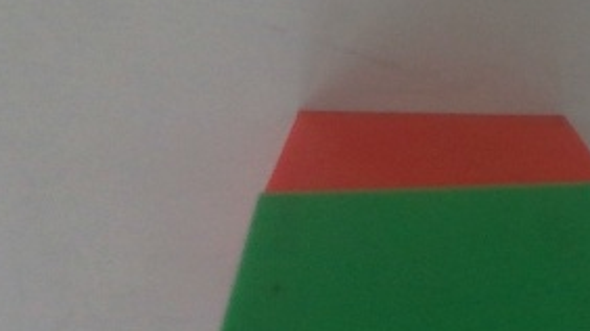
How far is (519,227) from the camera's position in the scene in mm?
116

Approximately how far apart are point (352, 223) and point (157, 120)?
0.07 m

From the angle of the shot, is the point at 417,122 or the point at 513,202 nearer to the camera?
the point at 513,202

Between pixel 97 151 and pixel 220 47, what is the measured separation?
0.097ft

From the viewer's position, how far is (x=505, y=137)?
161 mm

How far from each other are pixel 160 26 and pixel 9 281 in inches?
2.19

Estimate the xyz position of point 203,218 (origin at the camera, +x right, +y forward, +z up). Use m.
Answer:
(-0.017, 0.180, -0.010)

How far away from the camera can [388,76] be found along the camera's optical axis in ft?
0.56

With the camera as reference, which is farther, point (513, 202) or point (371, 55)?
point (371, 55)

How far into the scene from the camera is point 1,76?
175 mm

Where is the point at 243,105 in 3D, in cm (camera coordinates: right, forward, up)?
(-0.9, 17.3, 1.1)

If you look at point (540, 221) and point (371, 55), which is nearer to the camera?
point (540, 221)

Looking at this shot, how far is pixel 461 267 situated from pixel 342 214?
0.02m

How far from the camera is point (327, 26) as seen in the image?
0.550 ft

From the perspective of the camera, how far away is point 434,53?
16.8cm

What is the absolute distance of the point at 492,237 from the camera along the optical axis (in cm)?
11.3

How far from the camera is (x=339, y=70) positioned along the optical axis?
170mm

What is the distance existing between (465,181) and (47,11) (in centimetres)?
7.8

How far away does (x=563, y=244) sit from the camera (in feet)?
0.37

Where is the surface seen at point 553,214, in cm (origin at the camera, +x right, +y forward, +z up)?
(3.3, 11.9, -0.6)

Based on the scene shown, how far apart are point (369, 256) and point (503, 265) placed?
0.051 feet
